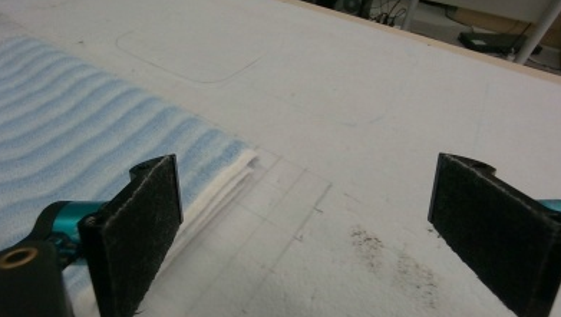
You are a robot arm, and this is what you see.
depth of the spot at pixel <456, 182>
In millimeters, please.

88mm.

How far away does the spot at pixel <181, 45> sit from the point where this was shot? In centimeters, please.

32.4cm.

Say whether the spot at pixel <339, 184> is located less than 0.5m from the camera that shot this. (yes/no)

Yes.

